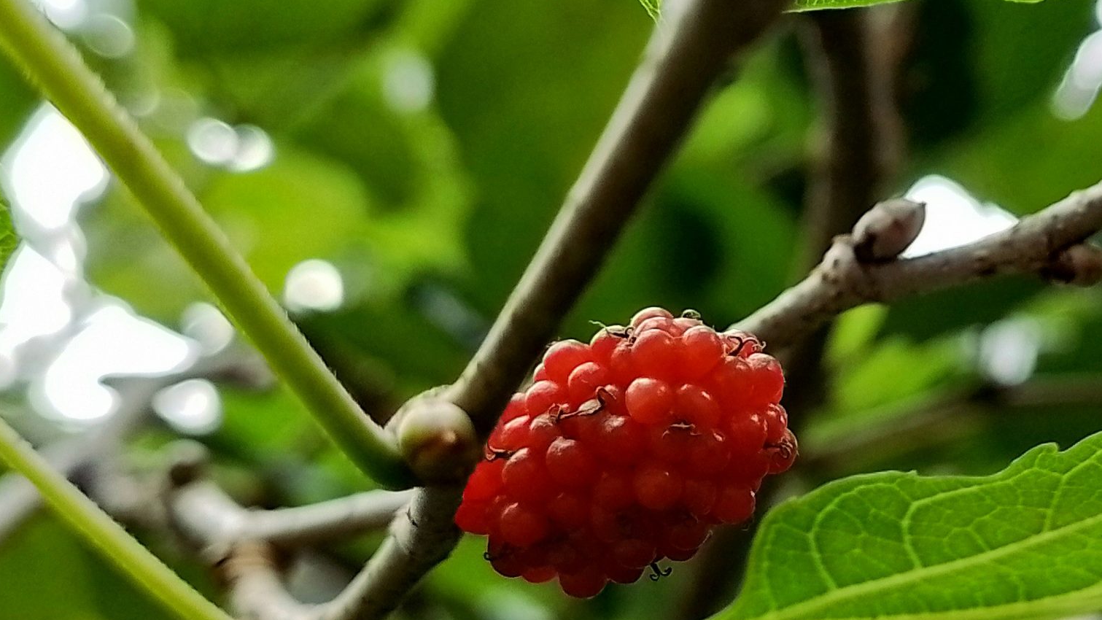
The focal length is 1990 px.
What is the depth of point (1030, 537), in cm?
10.5
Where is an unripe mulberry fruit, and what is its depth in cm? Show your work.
Position in the image: (628, 453)
Endpoints: (486, 539), (774, 363)
Size in the image = sqrt((774 - 486)**2 + (539 - 363)**2) = 338 px
Real size ~ 1.7 cm
Distance from the camera = focal length * real size / size in the image = 1990 * 1.7 / 338 = 10.0 cm
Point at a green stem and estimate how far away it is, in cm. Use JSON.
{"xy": [107, 532], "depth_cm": 10.4}
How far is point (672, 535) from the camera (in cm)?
9.9
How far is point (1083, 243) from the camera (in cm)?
9.6
